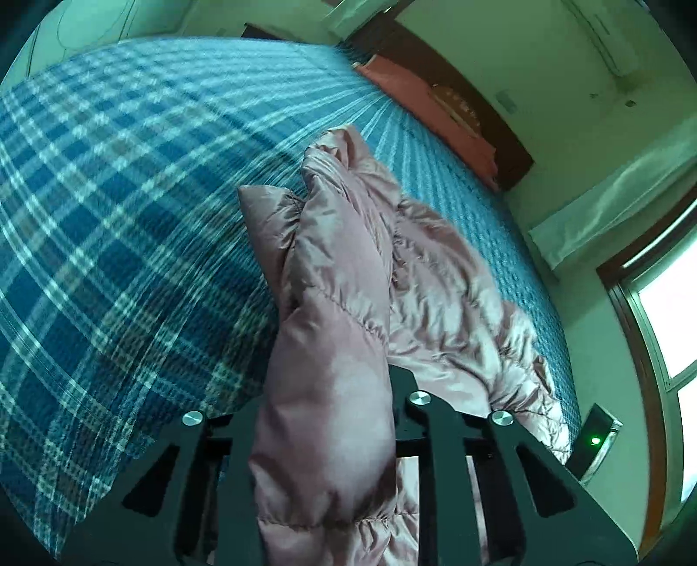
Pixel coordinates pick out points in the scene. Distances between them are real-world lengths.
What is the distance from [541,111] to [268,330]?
2525mm

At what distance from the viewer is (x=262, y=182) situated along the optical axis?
0.234 metres

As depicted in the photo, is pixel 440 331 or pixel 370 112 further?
pixel 370 112

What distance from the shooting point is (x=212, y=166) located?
0.202 m

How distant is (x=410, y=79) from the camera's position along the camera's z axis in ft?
4.069

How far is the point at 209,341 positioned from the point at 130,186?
0.428 feet

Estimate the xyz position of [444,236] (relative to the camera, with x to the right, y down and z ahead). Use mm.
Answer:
(112, -56, 299)

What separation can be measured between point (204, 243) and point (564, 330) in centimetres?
150.6

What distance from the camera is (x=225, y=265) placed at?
6.66 inches

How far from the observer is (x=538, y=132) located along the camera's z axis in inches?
62.01

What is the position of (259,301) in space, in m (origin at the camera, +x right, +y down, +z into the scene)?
(-0.059, 0.011, 0.175)

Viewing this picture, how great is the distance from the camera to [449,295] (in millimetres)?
256

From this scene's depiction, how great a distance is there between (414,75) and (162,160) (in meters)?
1.753

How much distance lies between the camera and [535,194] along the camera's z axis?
1.676 metres

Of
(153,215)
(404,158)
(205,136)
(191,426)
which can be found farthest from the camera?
(404,158)

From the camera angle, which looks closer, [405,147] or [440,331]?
[440,331]

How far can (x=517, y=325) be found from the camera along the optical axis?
0.327 metres
